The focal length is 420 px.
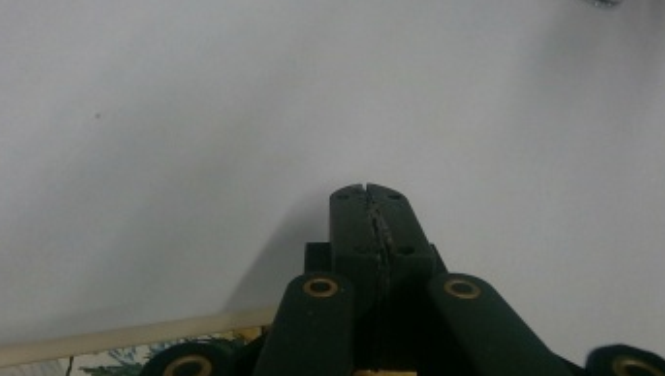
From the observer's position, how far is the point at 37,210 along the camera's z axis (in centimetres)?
10.9

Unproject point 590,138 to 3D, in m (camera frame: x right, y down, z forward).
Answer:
(0.091, -0.017, 0.149)

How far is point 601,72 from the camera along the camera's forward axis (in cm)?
16.3

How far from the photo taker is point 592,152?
147mm

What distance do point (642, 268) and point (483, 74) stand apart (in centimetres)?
8.2

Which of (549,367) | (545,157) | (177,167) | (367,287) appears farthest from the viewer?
(545,157)

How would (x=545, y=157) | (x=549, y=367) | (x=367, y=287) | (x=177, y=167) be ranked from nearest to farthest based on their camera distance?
(x=549, y=367) → (x=367, y=287) → (x=177, y=167) → (x=545, y=157)

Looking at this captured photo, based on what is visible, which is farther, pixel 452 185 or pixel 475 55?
pixel 475 55

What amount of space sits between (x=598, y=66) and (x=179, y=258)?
0.547 feet

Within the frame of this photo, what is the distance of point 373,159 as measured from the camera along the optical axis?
13.2cm

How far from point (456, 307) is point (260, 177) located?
0.250ft

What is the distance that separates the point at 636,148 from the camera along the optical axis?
151 mm

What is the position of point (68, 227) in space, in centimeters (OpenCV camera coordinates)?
(-6.9, 1.0, 10.9)

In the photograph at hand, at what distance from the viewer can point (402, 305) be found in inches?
2.87

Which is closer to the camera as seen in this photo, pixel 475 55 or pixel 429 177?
pixel 429 177

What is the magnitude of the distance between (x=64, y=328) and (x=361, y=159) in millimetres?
91

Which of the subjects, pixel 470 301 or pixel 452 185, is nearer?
pixel 470 301

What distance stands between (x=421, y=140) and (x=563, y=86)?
6.4 cm

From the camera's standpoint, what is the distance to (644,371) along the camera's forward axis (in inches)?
2.09

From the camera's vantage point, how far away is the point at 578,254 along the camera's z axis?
130mm

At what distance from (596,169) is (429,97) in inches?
2.44

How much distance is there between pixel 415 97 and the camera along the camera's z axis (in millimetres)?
144

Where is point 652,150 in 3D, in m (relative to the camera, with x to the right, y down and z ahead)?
(0.115, -0.014, 0.152)
